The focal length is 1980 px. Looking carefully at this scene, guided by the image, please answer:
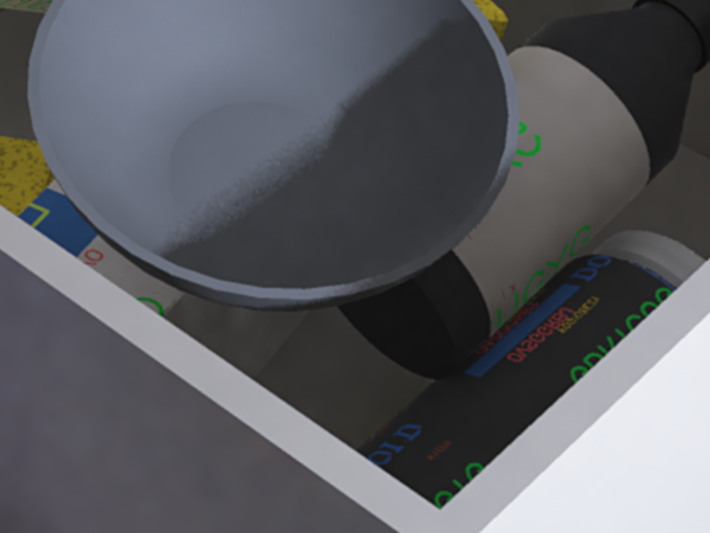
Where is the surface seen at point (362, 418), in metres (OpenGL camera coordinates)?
(0.002, -0.049, -0.646)

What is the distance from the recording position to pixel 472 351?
575mm

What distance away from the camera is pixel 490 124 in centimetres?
54.4

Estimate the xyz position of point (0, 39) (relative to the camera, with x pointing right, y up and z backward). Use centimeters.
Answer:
(-14.2, 9.1, -78.9)

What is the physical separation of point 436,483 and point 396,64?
0.122 m

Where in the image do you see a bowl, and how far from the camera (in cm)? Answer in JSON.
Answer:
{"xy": [272, 106], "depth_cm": 57.6}

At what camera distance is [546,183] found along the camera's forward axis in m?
0.573

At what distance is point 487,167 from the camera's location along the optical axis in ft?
1.756

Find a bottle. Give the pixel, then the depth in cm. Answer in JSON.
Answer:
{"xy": [561, 170], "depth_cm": 57.5}

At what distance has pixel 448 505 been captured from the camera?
413 millimetres

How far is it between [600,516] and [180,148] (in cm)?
17.6

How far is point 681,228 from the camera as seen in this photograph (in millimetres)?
702

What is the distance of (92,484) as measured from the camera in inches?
20.32

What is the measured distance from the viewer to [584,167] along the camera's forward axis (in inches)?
22.79
